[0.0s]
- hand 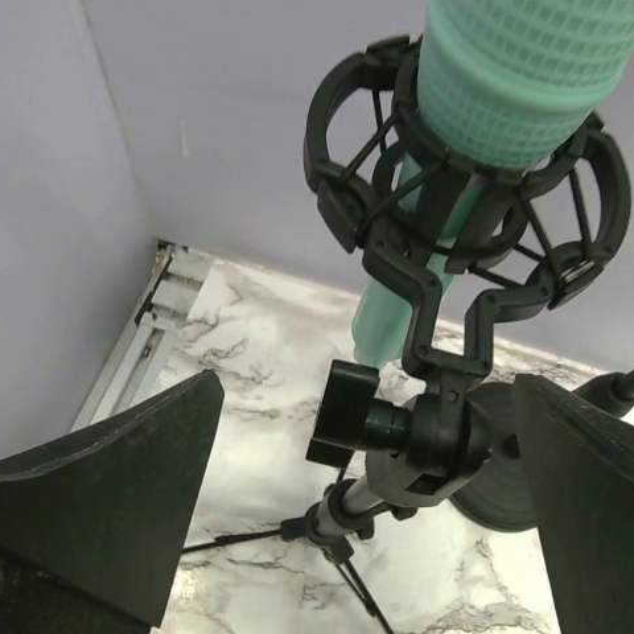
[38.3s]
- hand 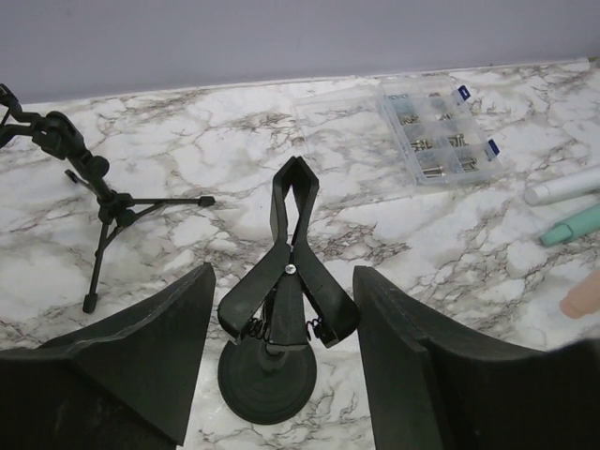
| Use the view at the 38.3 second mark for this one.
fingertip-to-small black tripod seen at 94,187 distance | 314 millimetres |
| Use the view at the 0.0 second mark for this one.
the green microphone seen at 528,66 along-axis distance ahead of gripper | 21 millimetres |
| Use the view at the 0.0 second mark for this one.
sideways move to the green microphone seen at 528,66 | right 33 millimetres |
